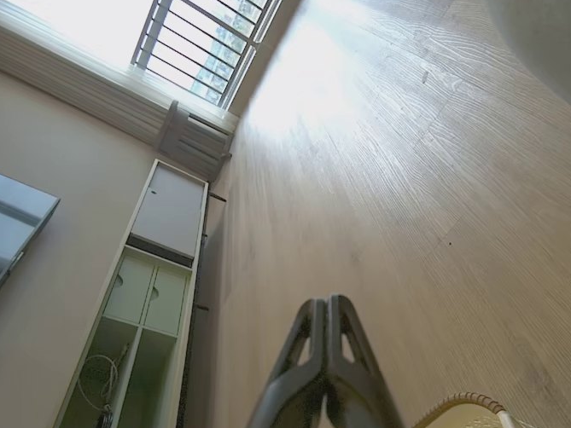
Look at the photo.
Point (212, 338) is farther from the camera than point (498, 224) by 1.27 meters.
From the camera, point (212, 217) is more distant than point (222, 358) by 1.47 meters.
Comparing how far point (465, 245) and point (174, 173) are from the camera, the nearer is point (465, 245).
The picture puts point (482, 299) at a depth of 0.63 meters.
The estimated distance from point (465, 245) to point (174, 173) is 2.27 meters.
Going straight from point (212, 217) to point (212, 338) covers 1.35 meters.
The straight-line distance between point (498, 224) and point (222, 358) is 1.31 meters.
